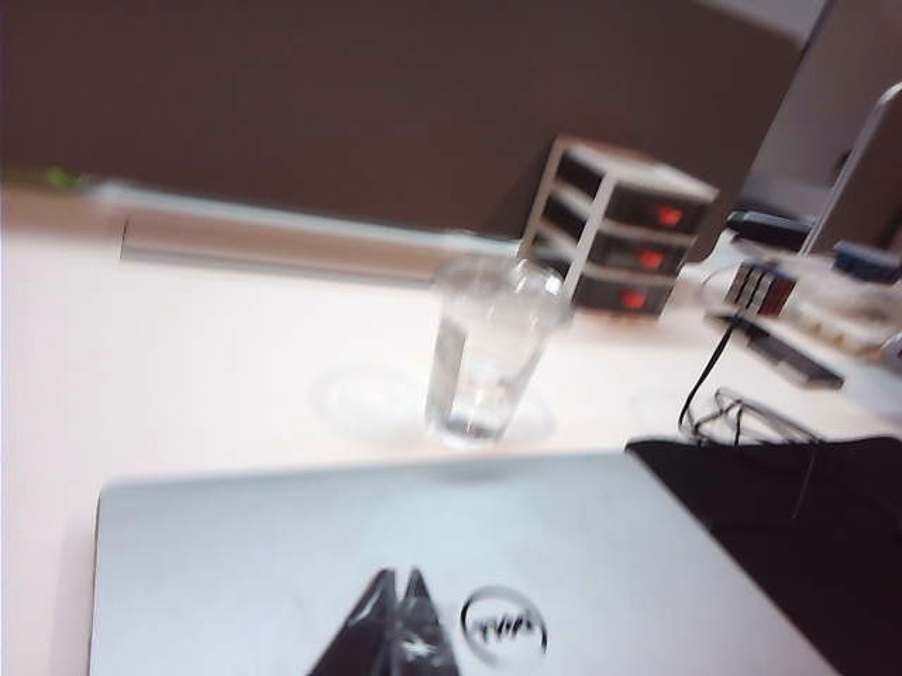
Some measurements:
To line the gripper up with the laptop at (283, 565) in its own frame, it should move 7 centimeters left and 14 centimeters down.
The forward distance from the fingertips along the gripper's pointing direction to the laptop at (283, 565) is 13 centimeters.
